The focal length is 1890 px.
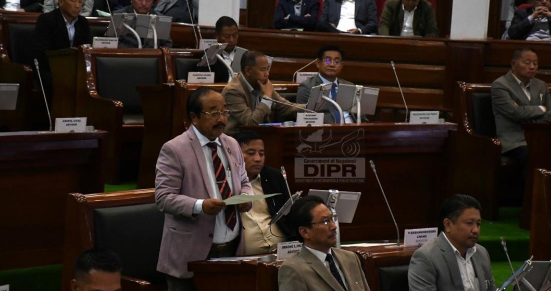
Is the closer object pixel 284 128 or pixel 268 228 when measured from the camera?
pixel 268 228

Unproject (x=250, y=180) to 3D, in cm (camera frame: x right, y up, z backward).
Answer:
(-9, -13, -725)

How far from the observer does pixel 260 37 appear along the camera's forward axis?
14422 mm

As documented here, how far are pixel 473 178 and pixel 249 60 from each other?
2123 mm

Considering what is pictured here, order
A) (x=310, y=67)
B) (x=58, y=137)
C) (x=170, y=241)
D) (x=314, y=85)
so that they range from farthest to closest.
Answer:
1. (x=310, y=67)
2. (x=314, y=85)
3. (x=58, y=137)
4. (x=170, y=241)

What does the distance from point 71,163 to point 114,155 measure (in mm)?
2531

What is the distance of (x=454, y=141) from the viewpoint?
10150 millimetres

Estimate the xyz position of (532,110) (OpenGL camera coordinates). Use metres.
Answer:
(1.53, 0.21, -11.23)

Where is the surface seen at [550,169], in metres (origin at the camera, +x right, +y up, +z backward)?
(1.56, -0.13, -10.74)

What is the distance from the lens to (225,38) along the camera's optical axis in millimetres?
12711

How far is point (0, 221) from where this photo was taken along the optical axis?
8030 millimetres

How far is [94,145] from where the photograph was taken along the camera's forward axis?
28.9 feet

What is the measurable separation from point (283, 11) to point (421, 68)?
2.09 m

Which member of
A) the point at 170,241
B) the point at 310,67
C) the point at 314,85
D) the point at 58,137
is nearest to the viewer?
the point at 170,241

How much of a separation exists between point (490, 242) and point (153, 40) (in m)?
4.35

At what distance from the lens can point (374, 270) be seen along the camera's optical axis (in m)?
6.32

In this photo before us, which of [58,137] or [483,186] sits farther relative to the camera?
[483,186]

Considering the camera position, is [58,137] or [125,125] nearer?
[58,137]

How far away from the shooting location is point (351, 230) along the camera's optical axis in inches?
377

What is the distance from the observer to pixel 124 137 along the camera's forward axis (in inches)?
454

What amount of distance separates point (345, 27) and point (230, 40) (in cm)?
258

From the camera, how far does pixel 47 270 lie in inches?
322

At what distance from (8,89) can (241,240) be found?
2.90m
